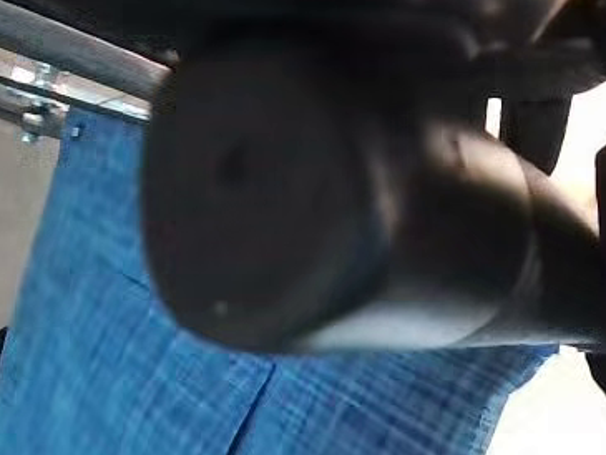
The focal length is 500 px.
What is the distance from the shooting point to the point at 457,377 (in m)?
0.146

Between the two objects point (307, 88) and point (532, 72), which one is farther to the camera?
point (532, 72)

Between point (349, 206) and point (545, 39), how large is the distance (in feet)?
0.168

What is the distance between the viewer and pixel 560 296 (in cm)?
6.5

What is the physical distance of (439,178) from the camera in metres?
0.045

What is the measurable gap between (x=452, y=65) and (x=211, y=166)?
0.026 m

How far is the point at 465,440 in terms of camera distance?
0.142 meters

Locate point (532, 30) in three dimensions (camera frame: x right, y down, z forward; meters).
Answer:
(0.027, -0.024, 0.058)

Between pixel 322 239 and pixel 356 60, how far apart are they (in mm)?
17

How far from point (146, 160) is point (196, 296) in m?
0.014

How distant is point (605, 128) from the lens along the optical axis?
98mm

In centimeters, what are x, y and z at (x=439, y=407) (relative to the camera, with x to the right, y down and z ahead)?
(4.2, 5.6, 14.9)

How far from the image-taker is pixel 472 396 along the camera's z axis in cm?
14.2

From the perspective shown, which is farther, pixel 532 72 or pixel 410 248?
pixel 532 72

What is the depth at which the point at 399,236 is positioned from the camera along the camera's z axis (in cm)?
4.1

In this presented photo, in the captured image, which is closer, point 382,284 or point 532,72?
point 382,284

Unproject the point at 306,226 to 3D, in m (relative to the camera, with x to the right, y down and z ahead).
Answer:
(0.000, 0.000, 0.041)

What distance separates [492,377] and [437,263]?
0.364 feet

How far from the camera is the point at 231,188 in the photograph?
45mm

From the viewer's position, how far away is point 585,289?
68 mm
